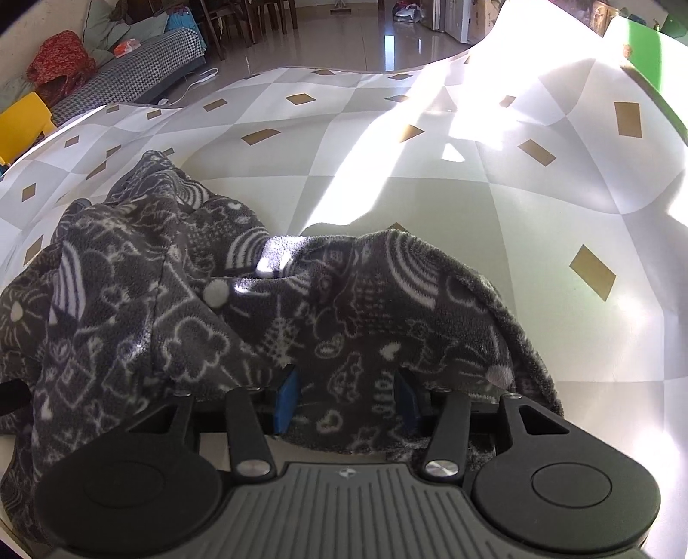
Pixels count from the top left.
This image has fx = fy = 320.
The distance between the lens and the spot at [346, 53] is 1.59 meters.
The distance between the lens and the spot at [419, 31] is 2.00 meters.
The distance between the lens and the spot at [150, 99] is 1.18 meters.
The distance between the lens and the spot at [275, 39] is 2.00 meters.
